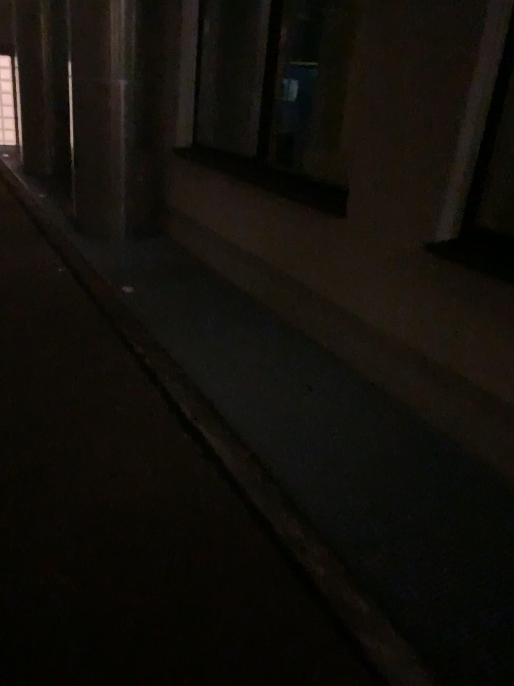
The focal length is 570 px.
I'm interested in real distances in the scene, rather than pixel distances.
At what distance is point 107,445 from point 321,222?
1829 millimetres

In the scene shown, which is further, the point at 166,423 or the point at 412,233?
the point at 412,233

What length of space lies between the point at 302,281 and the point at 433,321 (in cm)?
112

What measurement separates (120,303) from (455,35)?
2.47 meters

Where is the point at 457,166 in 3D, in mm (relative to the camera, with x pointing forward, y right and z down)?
(2494, 878, -736)

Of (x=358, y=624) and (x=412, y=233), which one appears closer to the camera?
(x=358, y=624)

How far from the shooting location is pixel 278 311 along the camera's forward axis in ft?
12.9

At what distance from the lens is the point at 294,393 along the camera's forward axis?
2.90 metres

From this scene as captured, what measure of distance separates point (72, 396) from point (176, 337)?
0.82 meters

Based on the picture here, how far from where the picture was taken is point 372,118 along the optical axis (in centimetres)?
294

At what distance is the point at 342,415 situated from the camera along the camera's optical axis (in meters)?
2.76

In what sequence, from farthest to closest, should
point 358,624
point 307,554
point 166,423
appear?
point 166,423, point 307,554, point 358,624

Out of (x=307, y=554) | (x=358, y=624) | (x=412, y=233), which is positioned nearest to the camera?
(x=358, y=624)

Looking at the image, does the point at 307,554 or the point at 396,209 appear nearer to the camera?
the point at 307,554

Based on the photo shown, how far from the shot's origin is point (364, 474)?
7.67 feet

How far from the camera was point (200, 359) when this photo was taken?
3164 millimetres

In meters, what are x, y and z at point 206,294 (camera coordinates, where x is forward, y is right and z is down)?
(4.13, -0.36, -0.29)

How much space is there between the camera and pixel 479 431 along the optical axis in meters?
2.52

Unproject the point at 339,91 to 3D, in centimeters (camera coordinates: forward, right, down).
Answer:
(397, 58, -169)

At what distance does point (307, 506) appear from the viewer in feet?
6.97

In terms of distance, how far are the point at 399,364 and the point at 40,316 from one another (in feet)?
7.21

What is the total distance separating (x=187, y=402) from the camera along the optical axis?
276 cm

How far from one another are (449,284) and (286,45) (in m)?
2.36
